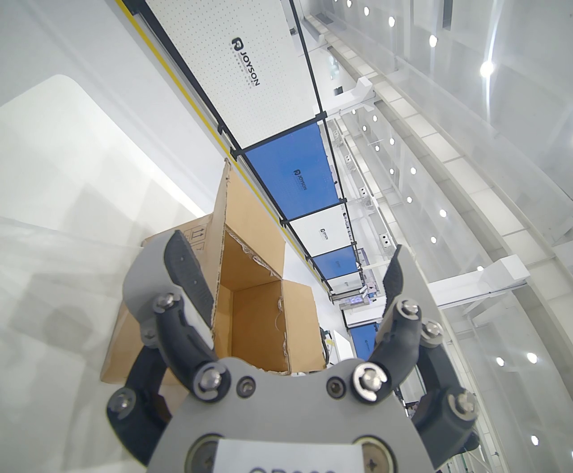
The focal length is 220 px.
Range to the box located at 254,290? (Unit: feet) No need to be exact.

2 ft

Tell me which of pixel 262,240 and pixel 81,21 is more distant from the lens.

pixel 81,21

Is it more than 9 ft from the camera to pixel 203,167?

no

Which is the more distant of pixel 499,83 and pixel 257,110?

pixel 499,83

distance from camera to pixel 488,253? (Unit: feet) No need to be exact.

14 ft

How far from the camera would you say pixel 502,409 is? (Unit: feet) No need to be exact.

14 ft

